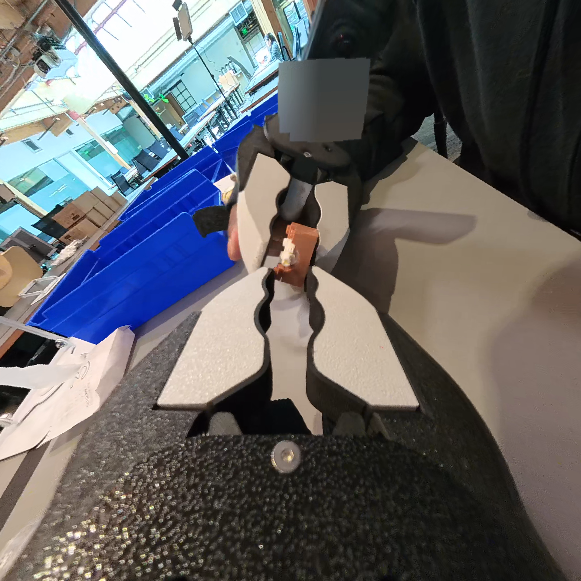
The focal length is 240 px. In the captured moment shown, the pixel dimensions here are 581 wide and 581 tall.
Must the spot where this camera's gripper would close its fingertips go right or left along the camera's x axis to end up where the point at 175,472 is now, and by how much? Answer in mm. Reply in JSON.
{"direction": "left", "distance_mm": 21}

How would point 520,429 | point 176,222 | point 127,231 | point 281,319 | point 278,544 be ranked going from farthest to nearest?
point 127,231
point 176,222
point 281,319
point 520,429
point 278,544

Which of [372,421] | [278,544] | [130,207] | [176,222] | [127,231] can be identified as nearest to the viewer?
[278,544]

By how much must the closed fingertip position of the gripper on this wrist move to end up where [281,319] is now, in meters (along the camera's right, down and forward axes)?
(-0.008, 0.040, 0.103)

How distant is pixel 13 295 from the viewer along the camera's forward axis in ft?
4.812

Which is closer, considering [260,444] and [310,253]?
[260,444]

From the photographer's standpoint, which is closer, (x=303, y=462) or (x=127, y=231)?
(x=303, y=462)

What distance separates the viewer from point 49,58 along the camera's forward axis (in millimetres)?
3916

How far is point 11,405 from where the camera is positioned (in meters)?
1.344

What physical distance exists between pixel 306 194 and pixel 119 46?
6.971 metres

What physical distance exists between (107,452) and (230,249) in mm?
140

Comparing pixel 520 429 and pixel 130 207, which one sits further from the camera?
pixel 130 207

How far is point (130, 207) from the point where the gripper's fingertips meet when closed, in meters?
0.797

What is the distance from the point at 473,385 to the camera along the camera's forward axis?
13.8 centimetres

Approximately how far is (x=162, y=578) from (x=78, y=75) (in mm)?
7339

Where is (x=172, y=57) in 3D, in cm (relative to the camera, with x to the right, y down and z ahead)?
(-231.1, -458.8, 479.1)

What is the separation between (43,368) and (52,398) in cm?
7.2

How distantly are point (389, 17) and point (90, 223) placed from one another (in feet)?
9.230

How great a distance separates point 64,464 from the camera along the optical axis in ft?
0.890

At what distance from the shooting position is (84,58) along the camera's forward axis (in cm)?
443.3

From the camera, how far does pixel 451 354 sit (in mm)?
153

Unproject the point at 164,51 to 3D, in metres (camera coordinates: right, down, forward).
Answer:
(-2.438, -4.628, 4.727)

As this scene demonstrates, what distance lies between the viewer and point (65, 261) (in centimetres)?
193.4

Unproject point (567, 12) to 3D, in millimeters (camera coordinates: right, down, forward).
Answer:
(120, -121, 106)

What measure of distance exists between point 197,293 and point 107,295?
0.388 ft

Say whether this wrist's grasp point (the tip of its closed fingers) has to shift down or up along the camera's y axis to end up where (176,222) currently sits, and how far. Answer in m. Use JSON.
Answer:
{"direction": "up", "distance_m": 0.072}

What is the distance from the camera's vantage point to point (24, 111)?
16.211 ft
